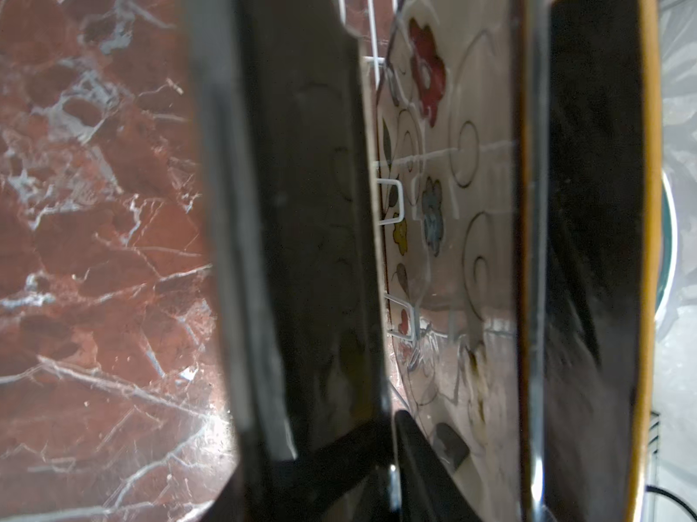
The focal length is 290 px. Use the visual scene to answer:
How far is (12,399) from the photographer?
0.607 feet

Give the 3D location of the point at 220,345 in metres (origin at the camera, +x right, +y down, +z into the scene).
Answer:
(-0.106, 0.065, 0.238)

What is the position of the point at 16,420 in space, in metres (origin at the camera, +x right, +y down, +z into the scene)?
(-0.219, 0.098, 0.187)

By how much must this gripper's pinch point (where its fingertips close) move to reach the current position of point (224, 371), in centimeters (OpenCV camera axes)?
(-10.0, 3.5, 14.7)

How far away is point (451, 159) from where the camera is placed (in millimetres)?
114

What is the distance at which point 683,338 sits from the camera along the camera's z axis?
1.876 feet

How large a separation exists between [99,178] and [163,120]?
0.187 ft

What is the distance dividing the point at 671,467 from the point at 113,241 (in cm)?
100.7

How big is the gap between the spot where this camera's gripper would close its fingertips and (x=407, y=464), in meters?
0.03

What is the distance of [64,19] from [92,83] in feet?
0.12

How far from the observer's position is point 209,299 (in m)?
0.23

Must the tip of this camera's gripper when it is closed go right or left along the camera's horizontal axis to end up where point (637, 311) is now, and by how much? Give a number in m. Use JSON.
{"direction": "right", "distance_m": 0.087}

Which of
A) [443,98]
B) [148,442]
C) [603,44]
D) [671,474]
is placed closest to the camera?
[603,44]

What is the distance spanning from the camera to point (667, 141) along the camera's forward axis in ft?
1.81

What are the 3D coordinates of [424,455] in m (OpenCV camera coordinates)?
(0.018, 0.045, 0.073)

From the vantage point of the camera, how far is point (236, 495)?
6.1 cm

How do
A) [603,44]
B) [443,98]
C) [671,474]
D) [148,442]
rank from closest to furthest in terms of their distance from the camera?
[603,44] → [443,98] → [148,442] → [671,474]

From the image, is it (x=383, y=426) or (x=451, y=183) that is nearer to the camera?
(x=383, y=426)

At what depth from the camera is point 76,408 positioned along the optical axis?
200mm

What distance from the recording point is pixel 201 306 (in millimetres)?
230

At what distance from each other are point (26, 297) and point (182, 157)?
13.1 cm

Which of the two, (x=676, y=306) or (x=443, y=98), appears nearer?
(x=443, y=98)

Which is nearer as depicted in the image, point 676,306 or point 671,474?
point 676,306

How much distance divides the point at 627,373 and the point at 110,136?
0.29 m

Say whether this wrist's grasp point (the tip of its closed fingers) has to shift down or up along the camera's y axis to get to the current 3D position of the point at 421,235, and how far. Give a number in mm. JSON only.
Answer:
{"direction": "up", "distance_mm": 64}

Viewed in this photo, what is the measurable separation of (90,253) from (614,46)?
281 millimetres

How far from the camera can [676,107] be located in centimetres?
53.5
